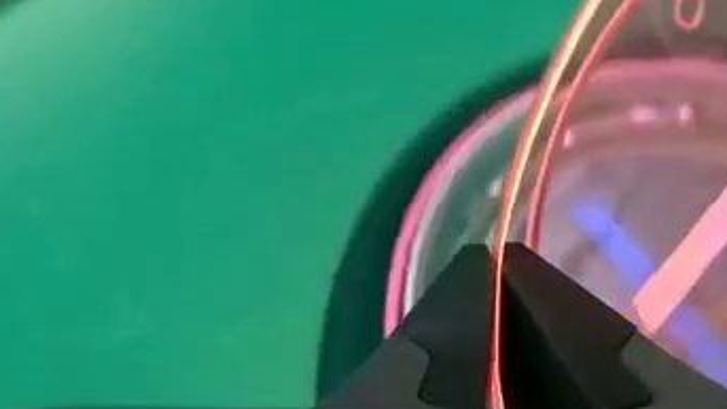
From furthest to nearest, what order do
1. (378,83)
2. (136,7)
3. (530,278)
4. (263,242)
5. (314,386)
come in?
(136,7), (378,83), (263,242), (314,386), (530,278)

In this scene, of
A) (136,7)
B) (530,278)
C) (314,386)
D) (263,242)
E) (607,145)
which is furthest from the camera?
(136,7)

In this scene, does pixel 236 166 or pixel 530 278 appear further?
pixel 236 166

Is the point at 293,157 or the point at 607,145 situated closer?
the point at 607,145

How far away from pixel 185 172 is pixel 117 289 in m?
0.051

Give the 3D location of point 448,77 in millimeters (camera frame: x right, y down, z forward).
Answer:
(36, -54, 288)

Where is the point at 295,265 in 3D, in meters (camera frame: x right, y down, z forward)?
(-0.023, 0.021, 0.249)

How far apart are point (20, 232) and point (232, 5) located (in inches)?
5.27

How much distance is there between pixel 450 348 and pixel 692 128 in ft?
0.321

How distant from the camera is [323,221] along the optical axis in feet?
0.844

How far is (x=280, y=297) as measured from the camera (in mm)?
243

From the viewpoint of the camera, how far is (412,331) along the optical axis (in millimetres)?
75

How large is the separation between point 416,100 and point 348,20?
0.187 feet

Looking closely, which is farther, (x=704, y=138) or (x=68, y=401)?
(x=68, y=401)

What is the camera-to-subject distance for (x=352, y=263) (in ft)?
0.811

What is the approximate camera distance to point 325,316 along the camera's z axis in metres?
0.238

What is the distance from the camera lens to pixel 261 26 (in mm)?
312

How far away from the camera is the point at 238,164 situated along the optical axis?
273 mm

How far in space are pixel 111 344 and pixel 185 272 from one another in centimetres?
3.3

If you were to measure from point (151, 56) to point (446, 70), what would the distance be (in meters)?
0.130

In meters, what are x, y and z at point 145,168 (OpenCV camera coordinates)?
(-0.084, -0.015, 0.275)

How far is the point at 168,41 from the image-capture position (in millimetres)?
311

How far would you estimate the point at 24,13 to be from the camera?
32.7cm
